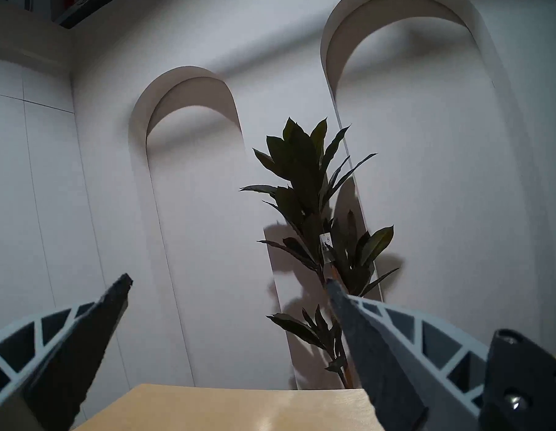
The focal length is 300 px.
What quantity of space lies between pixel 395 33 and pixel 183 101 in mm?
1326

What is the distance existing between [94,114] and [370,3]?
1.888 m

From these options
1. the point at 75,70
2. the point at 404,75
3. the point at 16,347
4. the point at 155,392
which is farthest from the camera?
the point at 75,70

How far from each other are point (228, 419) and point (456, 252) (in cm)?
137.1

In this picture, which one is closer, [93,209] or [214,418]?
[214,418]

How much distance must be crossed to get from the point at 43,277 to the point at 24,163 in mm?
691

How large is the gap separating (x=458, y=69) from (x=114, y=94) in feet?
6.729

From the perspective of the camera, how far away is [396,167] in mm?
1566

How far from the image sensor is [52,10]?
2353 millimetres

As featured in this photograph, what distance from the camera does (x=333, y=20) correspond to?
1.503 metres

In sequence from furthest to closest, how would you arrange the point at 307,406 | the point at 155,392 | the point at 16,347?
the point at 155,392 → the point at 307,406 → the point at 16,347

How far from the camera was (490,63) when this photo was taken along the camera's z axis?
1.347m

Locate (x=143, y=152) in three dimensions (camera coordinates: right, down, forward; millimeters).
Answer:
(-921, -443, 1950)

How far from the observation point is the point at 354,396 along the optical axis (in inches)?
22.90

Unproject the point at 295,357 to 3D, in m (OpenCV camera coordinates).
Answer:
(0.102, 0.752, 1.568)

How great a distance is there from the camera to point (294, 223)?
1.329 meters

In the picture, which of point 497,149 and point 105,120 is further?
point 105,120

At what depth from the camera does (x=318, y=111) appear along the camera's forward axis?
1.475 meters

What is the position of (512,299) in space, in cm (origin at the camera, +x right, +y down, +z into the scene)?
(117.8, 41.3, 141.3)

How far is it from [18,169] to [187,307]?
1.352 m

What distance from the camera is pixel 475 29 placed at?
135.2 cm

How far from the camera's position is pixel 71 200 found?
68.63 inches

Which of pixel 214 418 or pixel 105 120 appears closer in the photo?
pixel 214 418
